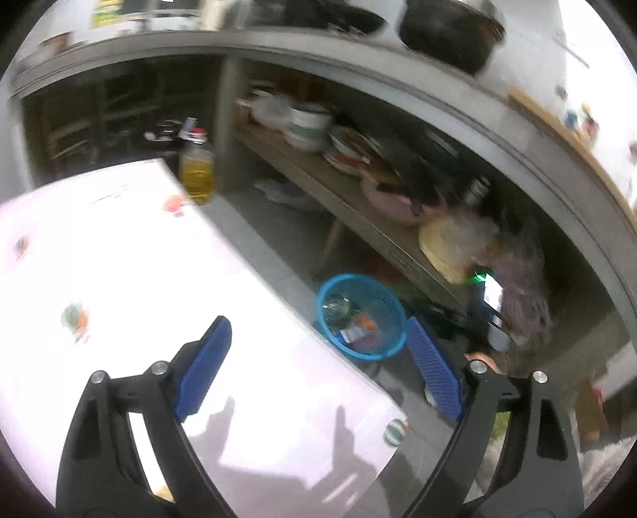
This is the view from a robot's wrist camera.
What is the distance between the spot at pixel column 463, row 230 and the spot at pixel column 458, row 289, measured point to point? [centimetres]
15.0 cm
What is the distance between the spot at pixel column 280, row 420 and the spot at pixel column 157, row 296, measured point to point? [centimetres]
17.4 cm
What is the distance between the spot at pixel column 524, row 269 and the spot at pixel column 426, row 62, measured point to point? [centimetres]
46.8 cm
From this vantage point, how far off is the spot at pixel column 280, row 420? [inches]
6.8 in
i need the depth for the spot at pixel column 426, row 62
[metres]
0.296 m
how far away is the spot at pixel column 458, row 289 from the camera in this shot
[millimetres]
535 mm
